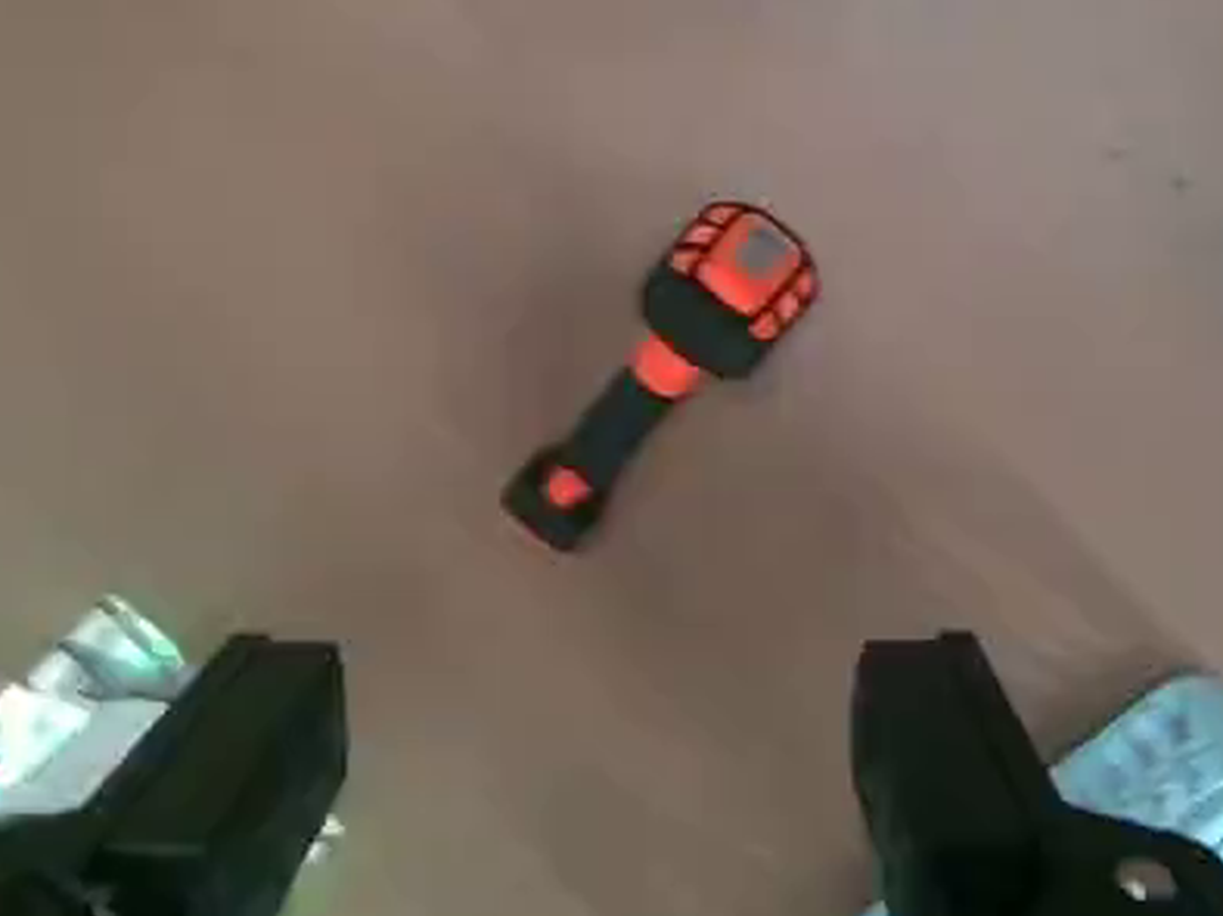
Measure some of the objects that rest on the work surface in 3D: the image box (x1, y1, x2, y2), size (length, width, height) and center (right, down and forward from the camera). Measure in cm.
- red black toy drill: [503, 202, 819, 553], [18.9, 6.8, 8.9], [2.8, -4.0, 60.9] cm

